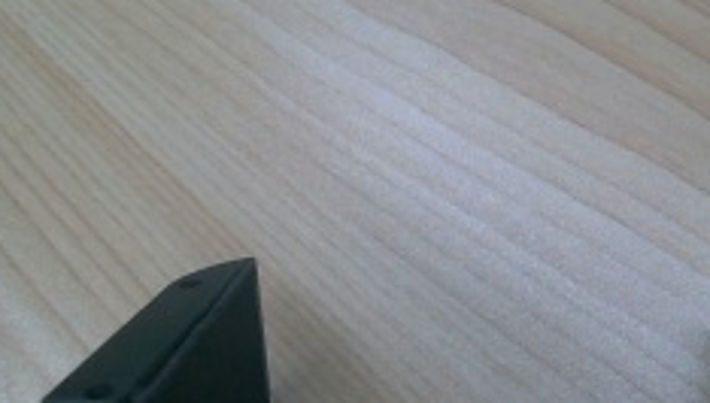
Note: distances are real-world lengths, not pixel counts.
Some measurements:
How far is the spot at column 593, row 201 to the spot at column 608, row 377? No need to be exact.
3 cm.
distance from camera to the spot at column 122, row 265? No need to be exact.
12 cm.
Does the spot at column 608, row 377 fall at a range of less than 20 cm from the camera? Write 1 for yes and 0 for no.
1
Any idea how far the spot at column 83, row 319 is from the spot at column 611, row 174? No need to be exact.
9 cm.
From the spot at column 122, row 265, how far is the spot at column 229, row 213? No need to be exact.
2 cm.
